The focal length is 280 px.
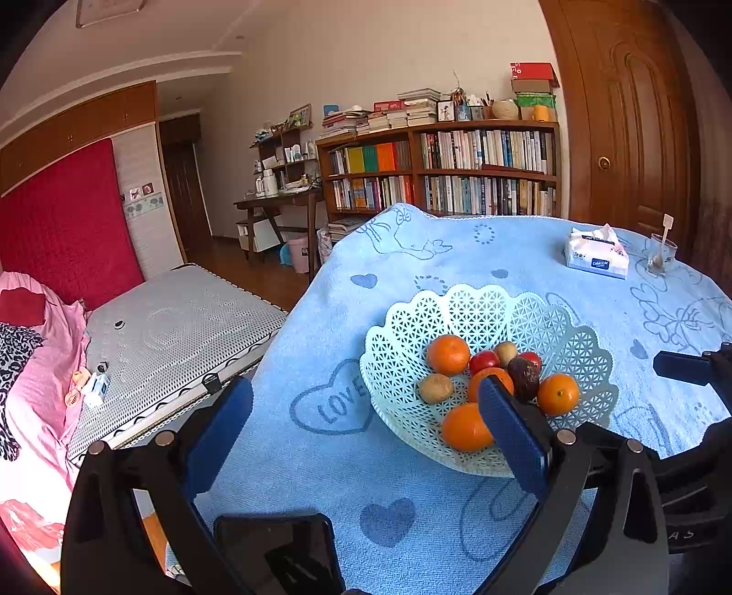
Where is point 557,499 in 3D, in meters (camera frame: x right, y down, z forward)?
(0.045, 0.046, 0.041)

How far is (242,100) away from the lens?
265.0cm

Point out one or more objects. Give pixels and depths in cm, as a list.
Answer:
- blue cloth (320, 321): 29.1 cm
- basket (411, 321): 27.7 cm

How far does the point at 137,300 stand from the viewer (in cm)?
150.2

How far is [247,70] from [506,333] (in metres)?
3.843

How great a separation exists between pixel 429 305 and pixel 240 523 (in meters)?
0.257

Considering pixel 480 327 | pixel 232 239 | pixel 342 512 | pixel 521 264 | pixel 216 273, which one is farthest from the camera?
pixel 232 239

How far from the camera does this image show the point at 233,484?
0.481ft

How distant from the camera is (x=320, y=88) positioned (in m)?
1.871

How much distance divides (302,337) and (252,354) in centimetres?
79.2

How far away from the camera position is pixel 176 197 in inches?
166.91

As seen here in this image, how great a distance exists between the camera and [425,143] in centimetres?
142.7

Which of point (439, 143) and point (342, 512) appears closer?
point (342, 512)

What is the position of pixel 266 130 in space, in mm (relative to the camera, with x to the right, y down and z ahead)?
(-964, -1696, 2341)

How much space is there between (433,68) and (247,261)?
2793mm

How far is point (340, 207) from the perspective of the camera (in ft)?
6.810

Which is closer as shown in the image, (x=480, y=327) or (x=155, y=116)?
(x=480, y=327)

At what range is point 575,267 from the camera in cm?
39.1
